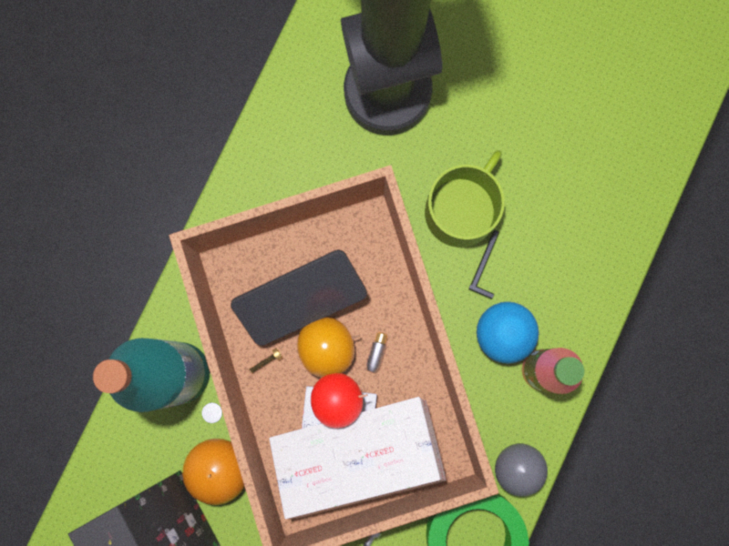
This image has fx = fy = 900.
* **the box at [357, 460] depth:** 1.007 meters.
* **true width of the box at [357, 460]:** 0.083 meters.
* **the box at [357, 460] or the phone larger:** The box.
